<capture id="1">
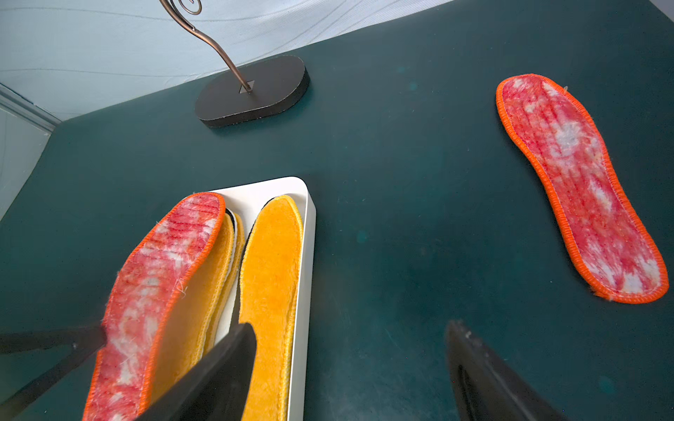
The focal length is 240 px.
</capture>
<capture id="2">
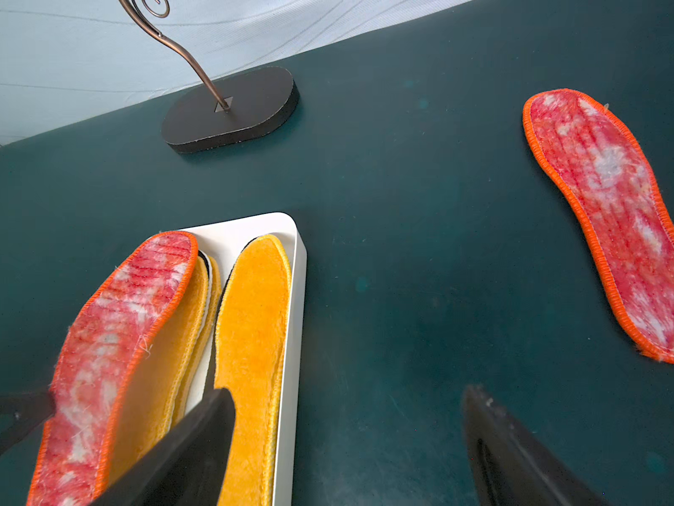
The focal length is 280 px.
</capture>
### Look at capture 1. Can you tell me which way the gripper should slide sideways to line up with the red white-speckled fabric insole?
right

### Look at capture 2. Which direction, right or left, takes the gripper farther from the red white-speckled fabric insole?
left

